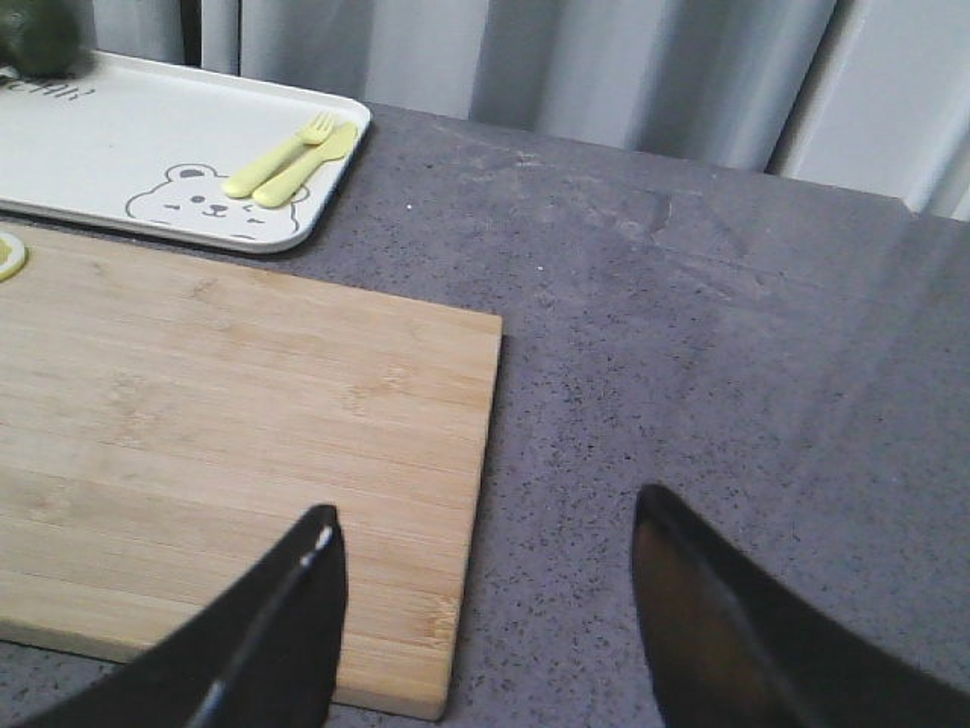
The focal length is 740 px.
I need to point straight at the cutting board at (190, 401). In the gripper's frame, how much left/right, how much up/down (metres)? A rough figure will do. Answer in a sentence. Move 0.15 m to the left and 0.08 m down.
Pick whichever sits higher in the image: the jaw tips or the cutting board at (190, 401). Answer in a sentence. In the image, the cutting board at (190, 401) appears higher than the jaw tips.
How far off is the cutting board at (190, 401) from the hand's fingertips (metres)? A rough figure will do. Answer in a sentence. That's about 0.29 m.
